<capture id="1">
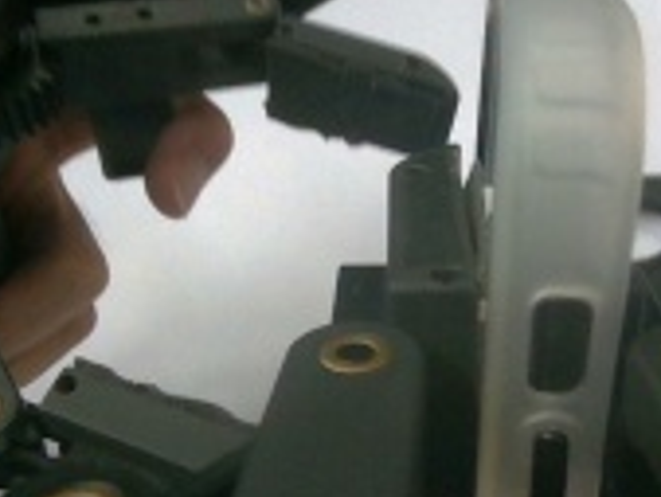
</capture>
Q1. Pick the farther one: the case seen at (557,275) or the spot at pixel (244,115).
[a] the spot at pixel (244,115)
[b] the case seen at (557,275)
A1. [a] the spot at pixel (244,115)

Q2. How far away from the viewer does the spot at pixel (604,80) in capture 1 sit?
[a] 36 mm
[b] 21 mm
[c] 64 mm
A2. [c] 64 mm

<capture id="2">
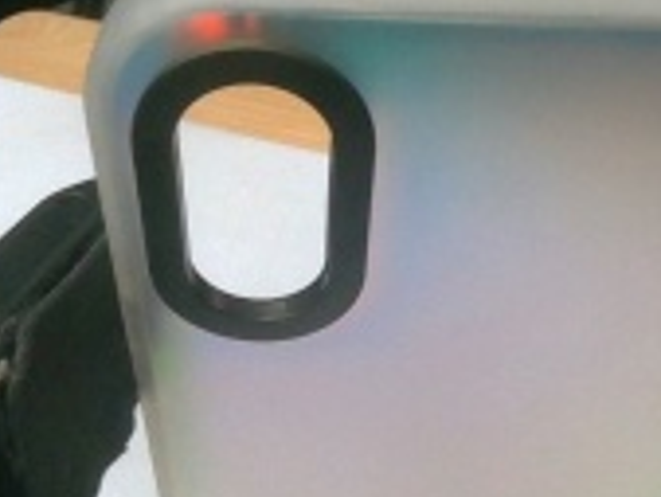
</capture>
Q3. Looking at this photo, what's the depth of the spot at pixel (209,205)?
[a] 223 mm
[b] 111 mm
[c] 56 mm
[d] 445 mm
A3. [d] 445 mm

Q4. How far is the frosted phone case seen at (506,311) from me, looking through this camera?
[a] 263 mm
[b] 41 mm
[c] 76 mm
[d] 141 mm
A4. [c] 76 mm

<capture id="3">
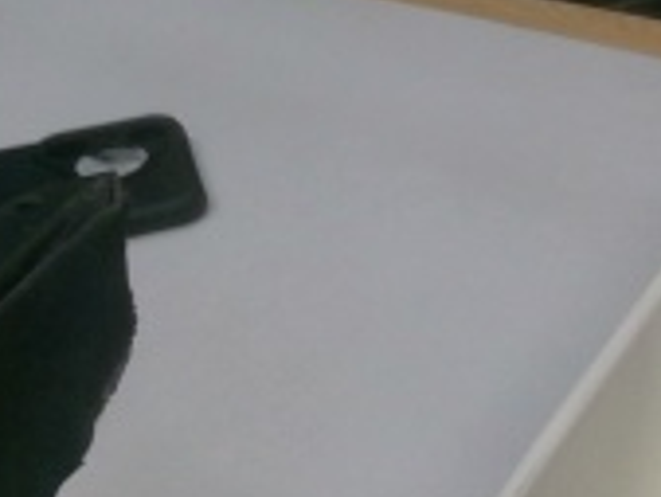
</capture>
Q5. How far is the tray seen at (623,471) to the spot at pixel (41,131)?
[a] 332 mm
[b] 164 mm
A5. [a] 332 mm

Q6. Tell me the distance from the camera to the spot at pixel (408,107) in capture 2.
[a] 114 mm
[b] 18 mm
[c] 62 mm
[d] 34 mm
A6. [c] 62 mm

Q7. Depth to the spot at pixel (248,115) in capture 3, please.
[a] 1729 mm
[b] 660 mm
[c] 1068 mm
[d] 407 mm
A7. [d] 407 mm

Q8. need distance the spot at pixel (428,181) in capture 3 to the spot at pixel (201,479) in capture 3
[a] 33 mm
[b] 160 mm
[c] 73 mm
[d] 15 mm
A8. [b] 160 mm

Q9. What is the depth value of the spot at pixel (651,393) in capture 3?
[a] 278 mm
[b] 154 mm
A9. [b] 154 mm

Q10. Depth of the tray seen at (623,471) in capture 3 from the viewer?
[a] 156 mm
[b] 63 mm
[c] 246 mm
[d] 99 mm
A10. [a] 156 mm

